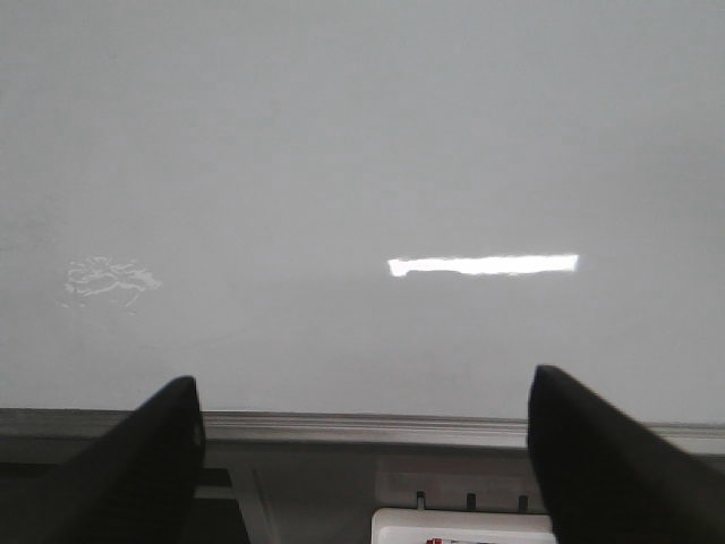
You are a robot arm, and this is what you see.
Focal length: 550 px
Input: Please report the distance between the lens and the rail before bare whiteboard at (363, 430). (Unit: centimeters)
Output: 35.3 centimeters or so.
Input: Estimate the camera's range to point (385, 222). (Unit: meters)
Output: That's 0.354 meters.
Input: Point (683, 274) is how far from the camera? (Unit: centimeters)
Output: Somewhere near 33.1 centimeters.
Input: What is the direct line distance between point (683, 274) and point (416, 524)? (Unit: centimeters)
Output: Estimated: 27.5 centimeters.
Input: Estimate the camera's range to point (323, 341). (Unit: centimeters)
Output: Close to 35.9 centimeters.
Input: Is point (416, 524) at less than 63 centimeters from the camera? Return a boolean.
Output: True
